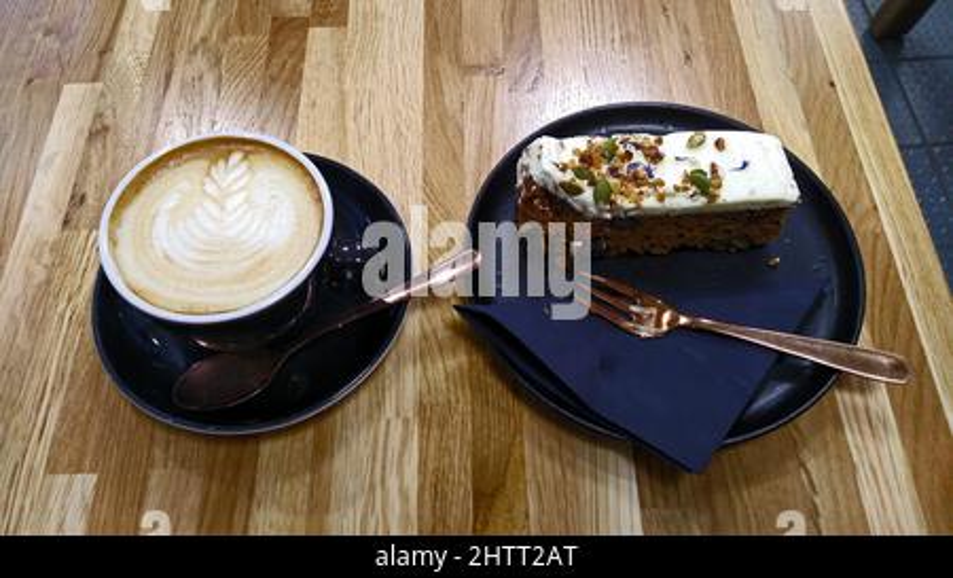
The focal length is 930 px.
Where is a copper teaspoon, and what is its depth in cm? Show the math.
Pixel: (270, 363)
Endpoints: (176, 403), (479, 255)
Apparent size = √((479 − 176)² + (403 − 255)²) = 337 px
True size ≈ 14.8 cm
Depth = focal length × true size ÷ apparent size = 930 × 14.8 ÷ 337 = 40.8 cm
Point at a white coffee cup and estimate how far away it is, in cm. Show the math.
Pixel: (248, 308)
Endpoints: (102, 267), (331, 206)
Apparent size = √((331 − 102)² + (267 − 206)²) = 237 px
True size ≈ 9.9 cm
Depth = focal length × true size ÷ apparent size = 930 × 9.9 ÷ 237 = 38.8 cm
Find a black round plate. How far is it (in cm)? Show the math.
Pixel: (795, 246)
Endpoints: (494, 170), (858, 335)
Apparent size = √((858 − 494)² + (335 − 170)²) = 400 px
True size ≈ 18.9 cm
Depth = focal length × true size ÷ apparent size = 930 × 18.9 ÷ 400 = 43.9 cm
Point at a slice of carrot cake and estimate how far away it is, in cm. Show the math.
Pixel: (661, 189)
Endpoints: (517, 185), (799, 193)
Apparent size = √((799 − 517)² + (193 − 185)²) = 282 px
True size ≈ 13.2 cm
Depth = focal length × true size ÷ apparent size = 930 × 13.2 ÷ 282 = 43.5 cm
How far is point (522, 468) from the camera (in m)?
0.413
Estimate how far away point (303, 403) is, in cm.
40.4
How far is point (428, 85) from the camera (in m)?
0.524
